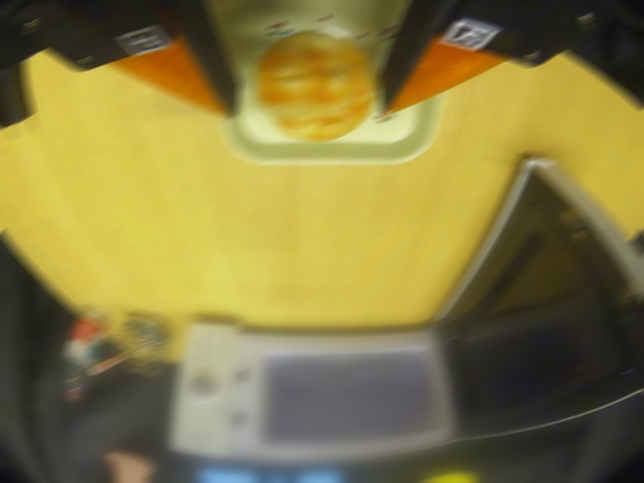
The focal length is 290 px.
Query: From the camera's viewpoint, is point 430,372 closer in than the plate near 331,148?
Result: no
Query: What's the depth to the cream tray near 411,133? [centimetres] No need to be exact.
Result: 19 cm
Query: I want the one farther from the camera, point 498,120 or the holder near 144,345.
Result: the holder near 144,345
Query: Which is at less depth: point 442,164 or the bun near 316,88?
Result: the bun near 316,88
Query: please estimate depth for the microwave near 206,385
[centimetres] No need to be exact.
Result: 32 cm
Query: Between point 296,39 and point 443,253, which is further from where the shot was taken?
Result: point 443,253
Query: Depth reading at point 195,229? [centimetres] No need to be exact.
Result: 27 cm
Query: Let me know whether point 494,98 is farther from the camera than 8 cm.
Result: yes
